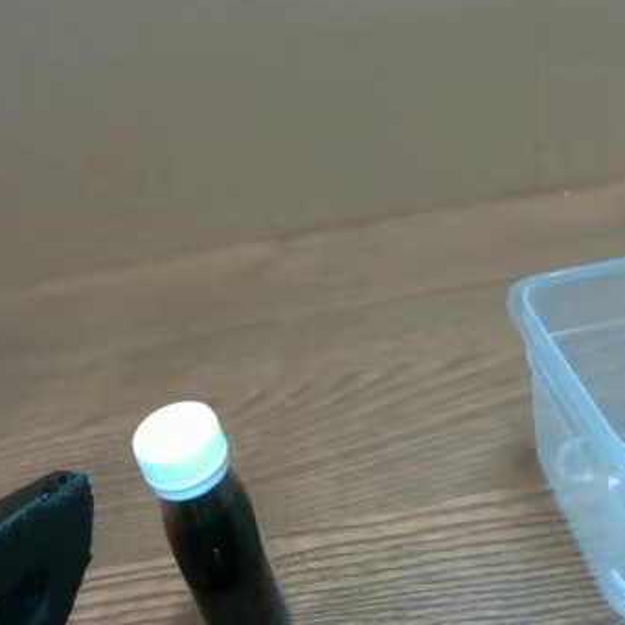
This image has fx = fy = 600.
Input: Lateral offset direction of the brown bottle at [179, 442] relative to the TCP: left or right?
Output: left
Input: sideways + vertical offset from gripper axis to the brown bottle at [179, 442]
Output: left 6.7 cm and down 6.1 cm
